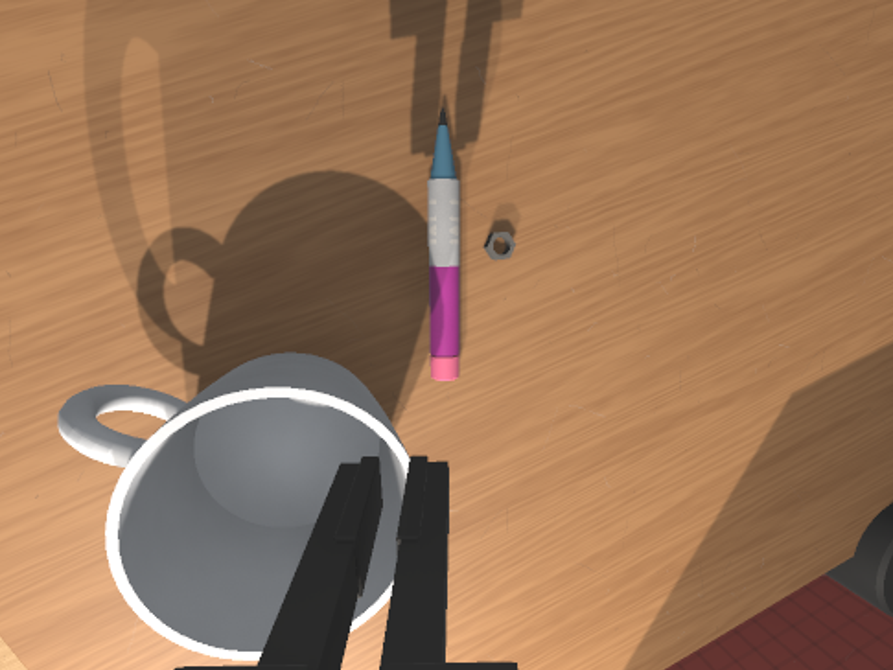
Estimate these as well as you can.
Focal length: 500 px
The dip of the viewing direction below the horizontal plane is 73 degrees.
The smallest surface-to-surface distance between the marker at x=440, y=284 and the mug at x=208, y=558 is 2.9 centimeters.
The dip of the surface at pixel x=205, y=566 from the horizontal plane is 86 degrees.
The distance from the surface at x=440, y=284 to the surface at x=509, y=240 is 4.1 centimeters.
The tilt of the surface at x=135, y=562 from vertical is 1 degree.
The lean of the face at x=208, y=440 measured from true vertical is 90 degrees.
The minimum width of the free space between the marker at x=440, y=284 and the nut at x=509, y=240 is 1.4 centimeters.
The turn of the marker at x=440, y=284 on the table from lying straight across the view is 90 degrees.
